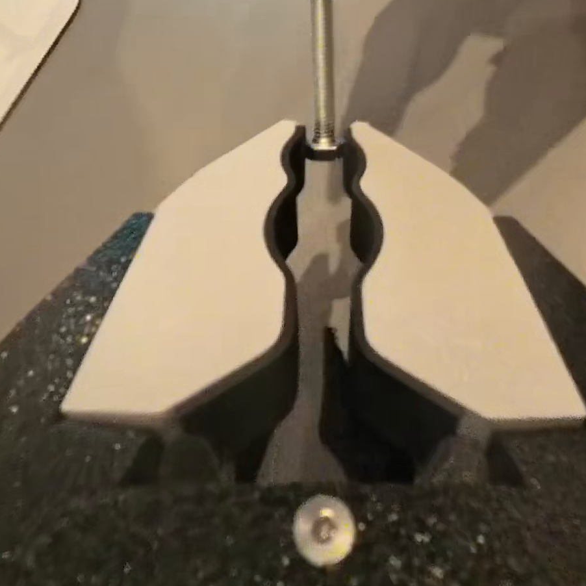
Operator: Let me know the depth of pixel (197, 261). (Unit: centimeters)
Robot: The camera is 8.7 cm from pixel (197, 261).
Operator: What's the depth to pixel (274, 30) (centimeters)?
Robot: I'd estimate 24.1 cm.
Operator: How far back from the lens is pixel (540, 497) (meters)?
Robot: It's roughly 0.061 m from the lens.
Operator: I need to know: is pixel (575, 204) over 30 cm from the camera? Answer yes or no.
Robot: No
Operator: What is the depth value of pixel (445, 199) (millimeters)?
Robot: I'd estimate 97 mm.
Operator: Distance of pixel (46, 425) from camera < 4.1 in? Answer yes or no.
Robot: Yes
